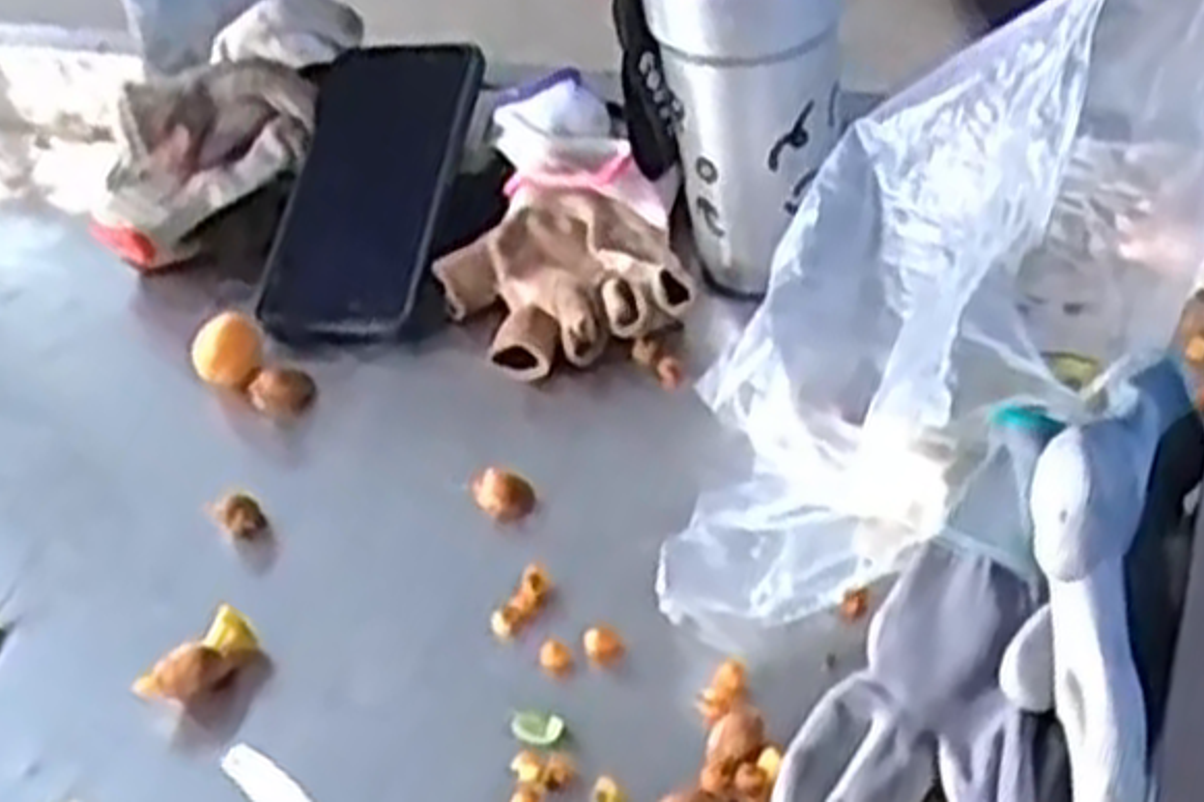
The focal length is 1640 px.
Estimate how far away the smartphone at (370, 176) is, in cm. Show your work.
Edge pixels: (411, 45), (324, 342)
Real size parallel to the image plane: about 14.4 cm
Apparent size = sqrt((411 - 324)^2 + (342 - 45)^2) = 309 px
Depth = focal length * real size / apparent size = 1640 * 14.4 / 309 = 76.4 cm
